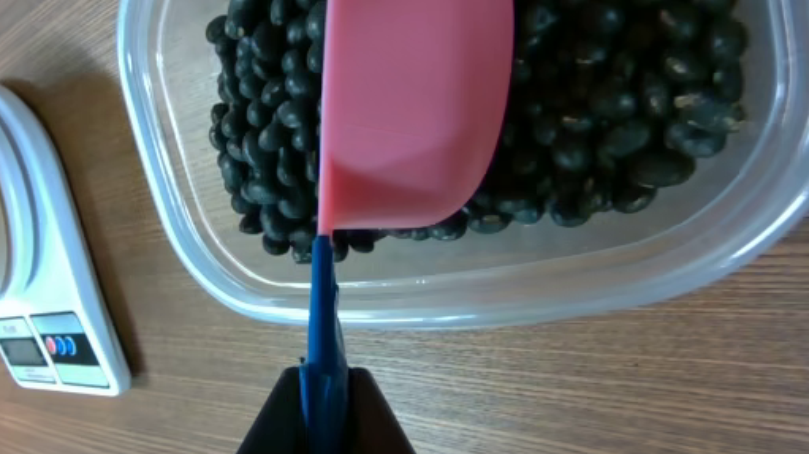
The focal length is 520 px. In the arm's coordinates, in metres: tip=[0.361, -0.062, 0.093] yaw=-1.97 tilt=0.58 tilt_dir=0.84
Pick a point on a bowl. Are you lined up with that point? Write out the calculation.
Bowl: pixel (535, 274)
Going straight down, the gripper lands at: (399, 324)
Error right in the image ≈ 0.028 m
Error up in the image ≈ 0.017 m
Image right, in the arm's axes = (cos(yaw), sin(yaw)) = (cos(-1.97), sin(-1.97)) = (-0.389, -0.921)
Image up, in the arm's axes = (-sin(yaw), cos(yaw)) = (0.921, -0.389)
Move = error right × image right + error up × image up = 0.028 × (-0.389, -0.921) + 0.017 × (0.921, -0.389) = (0.005, -0.032) m
Target = tip + move = (0.361, -0.062) + (0.005, -0.032) = (0.366, -0.094) m
Length of the move = √(0.005² + (-0.032)²) = 0.032 m
Lined up (within 0.02 m)? 0.032 ≥ 0.02, so no
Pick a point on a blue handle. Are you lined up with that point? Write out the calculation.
Blue handle: pixel (325, 369)
Going straight down, the gripper lands at: (399, 324)
Error right in the image ≈ 0.007 m, ignoring height (the point only appears left of the landing spot because of the viewpoint)
Error up in the image ≈ 0.015 m, ignoring height (the point only appears below the landing spot because of the viewpoint)
Image right, in the arm's axes = (cos(yaw), sin(yaw)) = (cos(-1.97), sin(-1.97)) = (-0.389, -0.921)
Image up, in the arm's axes = (-sin(yaw), cos(yaw)) = (0.921, -0.389)
Move = error right × image right + error up × image up = 0.007 × (-0.389, -0.921) + 0.015 × (0.921, -0.389) = (0.011, -0.012) m
Target = tip + move = (0.361, -0.062) + (0.011, -0.012) = (0.372, -0.074) m
Length of the move = √(0.011² + (-0.012)²) = 0.016 m
Lined up (within 0.02 m)? 0.016 < 0.02, so yes
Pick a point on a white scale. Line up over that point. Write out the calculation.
White scale: pixel (46, 315)
Going straight down, the gripper lands at: (399, 324)
Error right in the image ≈ -0.275 m
Error up in the image ≈ -0.097 m
Image right, in the arm's axes = (cos(yaw), sin(yaw)) = (cos(-1.97), sin(-1.97)) = (-0.389, -0.921)
Image up, in the arm's axes = (-sin(yaw), cos(yaw)) = (0.921, -0.389)
Move = error right × image right + error up × image up = -0.275 × (-0.389, -0.921) + (-0.097) × (0.921, -0.389) = (0.018, 0.291) m
Target = tip + move = (0.361, -0.062) + (0.018, 0.291) = (0.379, 0.229) m
Length of the move = √(0.018² + 0.291²) = 0.292 m
Lined up already (within 0.02 m)? 0.292 ≥ 0.02, so no
